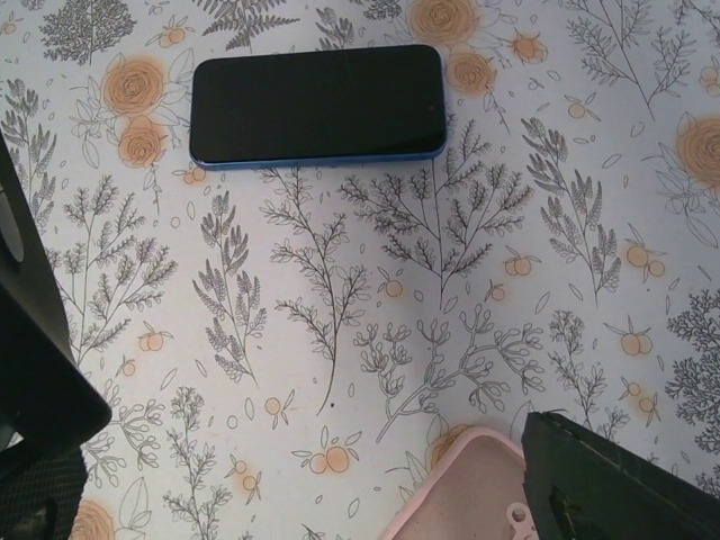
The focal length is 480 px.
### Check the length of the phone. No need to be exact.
15 centimeters.

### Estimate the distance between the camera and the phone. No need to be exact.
28 centimeters.

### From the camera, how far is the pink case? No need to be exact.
23 centimeters.

